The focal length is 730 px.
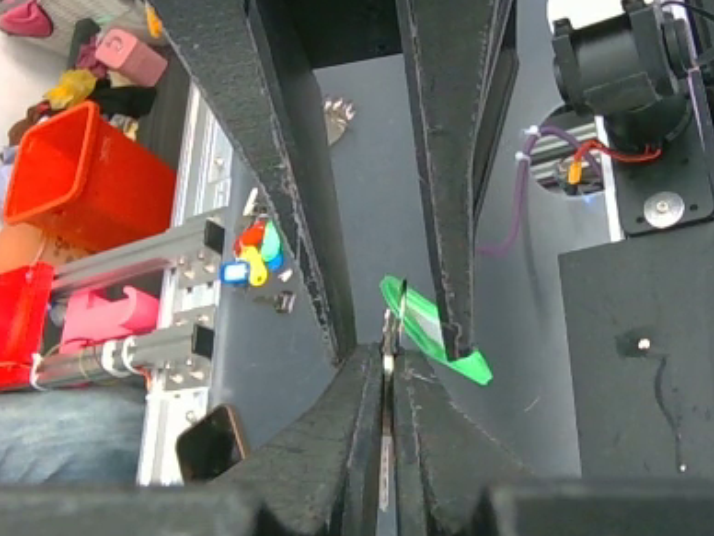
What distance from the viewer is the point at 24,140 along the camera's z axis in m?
2.045

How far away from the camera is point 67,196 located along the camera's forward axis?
1802 mm

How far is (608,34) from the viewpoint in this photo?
458 millimetres

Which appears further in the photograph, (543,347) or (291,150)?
(543,347)

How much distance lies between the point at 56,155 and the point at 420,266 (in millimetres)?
1689

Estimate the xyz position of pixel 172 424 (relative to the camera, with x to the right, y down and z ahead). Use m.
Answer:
(-0.188, 0.160, 0.751)

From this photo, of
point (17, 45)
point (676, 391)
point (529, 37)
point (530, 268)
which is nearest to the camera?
point (676, 391)

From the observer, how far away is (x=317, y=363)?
0.676 metres

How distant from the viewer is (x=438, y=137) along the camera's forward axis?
0.131 m

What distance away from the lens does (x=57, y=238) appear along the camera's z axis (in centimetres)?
197.7

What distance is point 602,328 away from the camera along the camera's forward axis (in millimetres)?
536

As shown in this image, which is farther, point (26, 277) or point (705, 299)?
point (26, 277)

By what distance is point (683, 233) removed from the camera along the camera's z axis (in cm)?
52.9

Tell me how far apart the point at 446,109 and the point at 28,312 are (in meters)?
0.855

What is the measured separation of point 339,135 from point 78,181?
4.068ft

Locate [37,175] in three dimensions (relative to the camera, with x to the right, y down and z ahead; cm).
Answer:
(-86.2, -24.9, 201.0)

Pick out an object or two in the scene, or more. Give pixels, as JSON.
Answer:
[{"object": "thin silver key", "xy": [389, 361]}, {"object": "green keyring fob", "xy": [435, 334]}]

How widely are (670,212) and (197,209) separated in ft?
1.735
